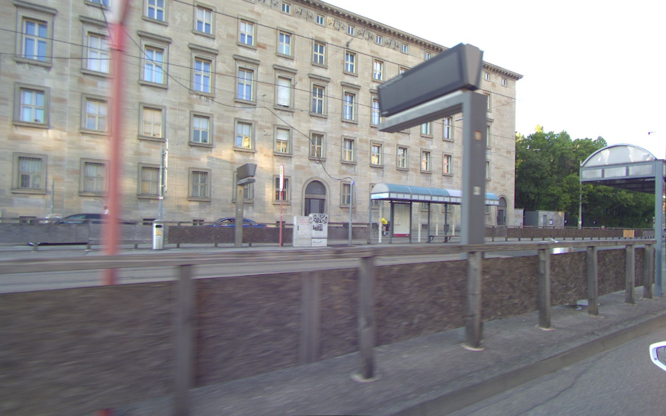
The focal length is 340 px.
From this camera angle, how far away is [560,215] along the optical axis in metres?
51.6

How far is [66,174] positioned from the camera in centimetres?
2250

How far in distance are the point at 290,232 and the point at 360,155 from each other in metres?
19.9

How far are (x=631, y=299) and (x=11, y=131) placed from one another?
99.0 feet

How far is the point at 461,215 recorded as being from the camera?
3830mm

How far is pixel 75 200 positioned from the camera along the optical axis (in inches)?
895

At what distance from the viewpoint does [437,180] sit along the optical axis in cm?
3891

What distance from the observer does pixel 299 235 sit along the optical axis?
1557 centimetres

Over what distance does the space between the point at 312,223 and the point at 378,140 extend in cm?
2119

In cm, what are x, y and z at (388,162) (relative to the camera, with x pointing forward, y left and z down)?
(3553, -549, -483)

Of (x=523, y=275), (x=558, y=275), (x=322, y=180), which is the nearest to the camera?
(x=523, y=275)

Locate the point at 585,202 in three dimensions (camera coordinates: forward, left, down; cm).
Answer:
(5532, -4039, -116)

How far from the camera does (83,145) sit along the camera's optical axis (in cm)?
2296

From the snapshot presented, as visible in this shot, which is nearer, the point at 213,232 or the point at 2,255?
the point at 2,255

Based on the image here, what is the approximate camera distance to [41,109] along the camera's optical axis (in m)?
26.4

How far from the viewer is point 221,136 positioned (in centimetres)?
2733

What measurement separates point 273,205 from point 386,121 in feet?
82.5

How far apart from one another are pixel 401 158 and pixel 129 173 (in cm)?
2543

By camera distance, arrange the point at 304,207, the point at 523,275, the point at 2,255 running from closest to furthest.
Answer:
the point at 523,275 → the point at 2,255 → the point at 304,207

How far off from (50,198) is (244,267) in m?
17.4

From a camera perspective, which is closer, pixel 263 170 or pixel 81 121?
pixel 81 121

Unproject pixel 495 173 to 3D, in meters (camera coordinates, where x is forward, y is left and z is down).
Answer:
(44.01, -20.55, -4.61)
